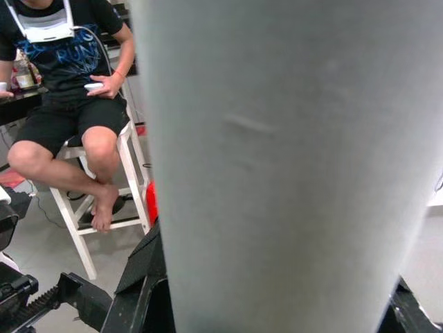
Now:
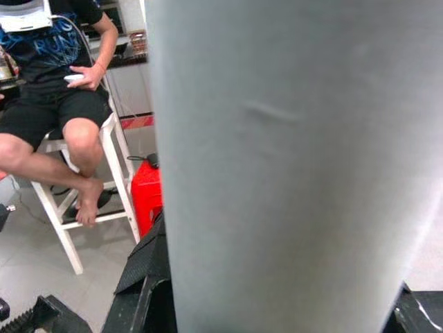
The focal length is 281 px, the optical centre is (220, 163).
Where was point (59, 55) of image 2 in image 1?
[80, 64]
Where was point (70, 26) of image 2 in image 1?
[91, 36]
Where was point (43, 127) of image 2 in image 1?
[63, 134]
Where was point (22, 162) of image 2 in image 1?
[41, 168]
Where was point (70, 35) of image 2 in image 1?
[91, 44]
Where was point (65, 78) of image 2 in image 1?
[85, 86]
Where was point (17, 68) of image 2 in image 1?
[40, 76]
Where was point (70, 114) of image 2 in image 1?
[89, 122]
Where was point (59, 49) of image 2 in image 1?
[80, 58]
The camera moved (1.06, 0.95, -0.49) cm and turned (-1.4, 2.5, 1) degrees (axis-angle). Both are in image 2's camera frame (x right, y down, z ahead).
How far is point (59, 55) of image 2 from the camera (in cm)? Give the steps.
Same point in image 1: (80, 64)
Lens distortion: small
Corrected for the turn = (80, 64) rotated by (1.4, -2.5, -1) degrees = (61, 56)
Parallax in x = 61 - 59 = 2 px, too small to triangulate
Depth ≈ 106.3 cm
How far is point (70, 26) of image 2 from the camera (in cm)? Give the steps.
Same point in image 1: (91, 36)
Lens distortion: small
Corrected for the turn = (91, 36) rotated by (1.4, -2.5, -1) degrees = (72, 27)
Parallax in x = 72 - 70 = 2 px, too small to triangulate
Depth ≈ 105.2 cm
